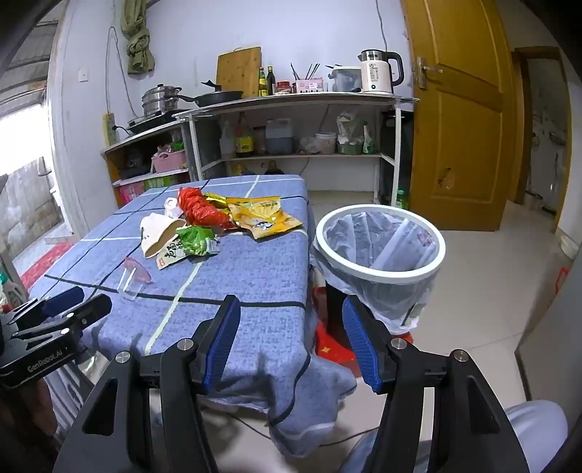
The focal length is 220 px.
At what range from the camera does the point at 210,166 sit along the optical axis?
118.0cm

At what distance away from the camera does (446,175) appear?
96.6 cm

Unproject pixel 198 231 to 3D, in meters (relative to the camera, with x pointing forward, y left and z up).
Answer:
(0.316, 0.136, 0.020)

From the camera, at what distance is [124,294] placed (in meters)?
0.238

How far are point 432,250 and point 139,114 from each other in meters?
1.962

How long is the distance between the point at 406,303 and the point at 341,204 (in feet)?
4.099

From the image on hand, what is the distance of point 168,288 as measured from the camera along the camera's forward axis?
25.3cm

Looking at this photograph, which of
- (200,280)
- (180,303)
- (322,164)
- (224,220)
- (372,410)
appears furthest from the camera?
(322,164)

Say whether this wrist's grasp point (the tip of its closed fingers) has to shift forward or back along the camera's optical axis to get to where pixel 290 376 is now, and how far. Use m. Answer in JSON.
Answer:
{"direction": "forward", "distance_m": 0.038}

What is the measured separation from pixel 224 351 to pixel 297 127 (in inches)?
55.77

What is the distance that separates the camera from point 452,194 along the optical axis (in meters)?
1.011

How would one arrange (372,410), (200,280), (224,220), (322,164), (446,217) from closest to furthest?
1. (200,280)
2. (224,220)
3. (372,410)
4. (446,217)
5. (322,164)

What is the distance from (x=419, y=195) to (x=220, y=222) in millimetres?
1106

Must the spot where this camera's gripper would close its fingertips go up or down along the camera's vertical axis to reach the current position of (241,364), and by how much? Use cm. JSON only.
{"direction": "down", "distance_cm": 6.4}

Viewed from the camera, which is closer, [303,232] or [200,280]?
[200,280]

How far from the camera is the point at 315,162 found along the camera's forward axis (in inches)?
54.78

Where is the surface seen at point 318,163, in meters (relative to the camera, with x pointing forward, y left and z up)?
(1.397, -0.189, 0.529)

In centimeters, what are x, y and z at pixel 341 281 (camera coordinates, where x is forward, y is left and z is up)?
(33.9, -8.0, -5.6)

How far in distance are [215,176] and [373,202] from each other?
1052mm

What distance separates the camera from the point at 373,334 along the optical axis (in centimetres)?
8.1

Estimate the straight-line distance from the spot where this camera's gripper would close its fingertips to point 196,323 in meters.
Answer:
0.131

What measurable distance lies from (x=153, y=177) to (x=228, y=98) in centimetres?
60.7

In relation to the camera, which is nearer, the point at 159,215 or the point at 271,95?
the point at 159,215

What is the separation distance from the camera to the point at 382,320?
0.337 m

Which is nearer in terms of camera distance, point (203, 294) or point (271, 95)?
point (203, 294)

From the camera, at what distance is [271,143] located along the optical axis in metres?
1.217

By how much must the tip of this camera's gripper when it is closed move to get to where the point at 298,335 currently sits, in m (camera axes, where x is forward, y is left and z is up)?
(0.063, -0.007, -0.046)
